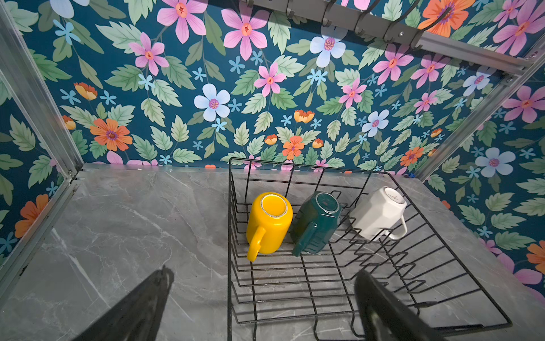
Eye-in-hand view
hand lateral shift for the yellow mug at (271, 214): 0.8 in right
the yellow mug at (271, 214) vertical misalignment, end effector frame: 5.1 in down
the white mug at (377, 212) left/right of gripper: Right
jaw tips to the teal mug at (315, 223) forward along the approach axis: 8.6 in
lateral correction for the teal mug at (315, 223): Right
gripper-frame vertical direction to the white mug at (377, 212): Down
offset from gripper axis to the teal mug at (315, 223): 4.1 in right, 6.0 in down
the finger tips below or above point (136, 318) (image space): Above
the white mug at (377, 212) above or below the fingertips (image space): Above
